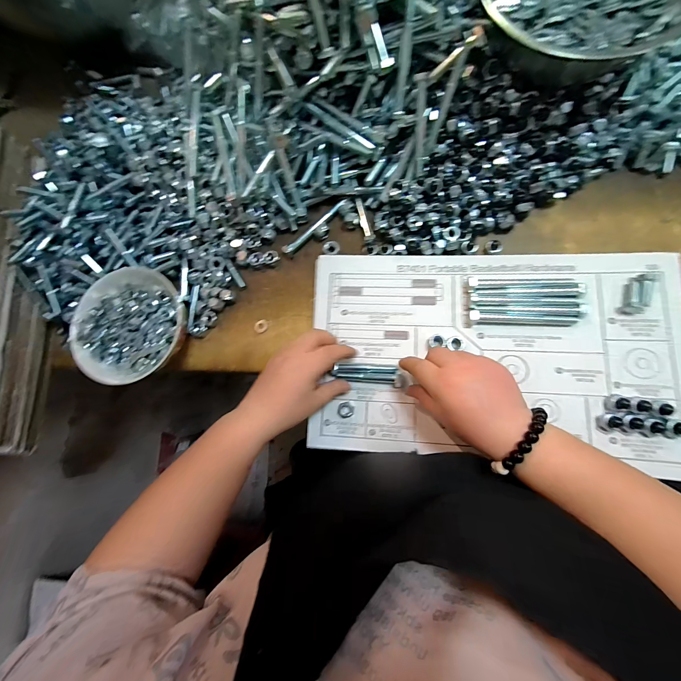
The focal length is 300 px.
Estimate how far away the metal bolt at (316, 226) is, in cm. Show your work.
Opposite edges: (283, 254), (347, 200)
Real size ≈ 10.4 cm
Apparent size = √((347 − 283)² + (254 − 200)²) = 84 px
Depth = focal length × real size ÷ apparent size = 300 × 10.4 ÷ 84 = 37.1 cm
